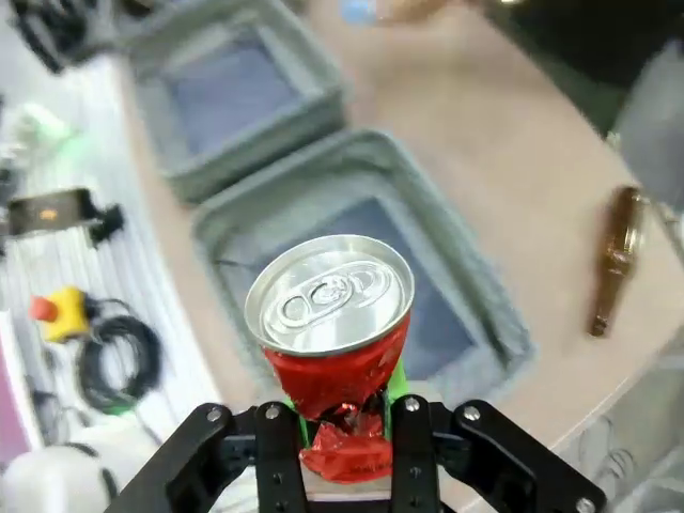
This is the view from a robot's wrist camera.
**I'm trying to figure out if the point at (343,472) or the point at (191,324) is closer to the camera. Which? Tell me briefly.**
The point at (343,472), it seems.

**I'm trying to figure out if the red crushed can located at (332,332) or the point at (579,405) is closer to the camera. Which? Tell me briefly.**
The red crushed can located at (332,332), it seems.

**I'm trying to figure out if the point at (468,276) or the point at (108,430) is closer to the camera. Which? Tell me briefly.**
The point at (468,276), it seems.

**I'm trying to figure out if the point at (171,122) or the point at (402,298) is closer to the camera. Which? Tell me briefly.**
The point at (402,298), it seems.

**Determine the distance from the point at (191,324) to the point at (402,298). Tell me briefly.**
About 33.9 cm.

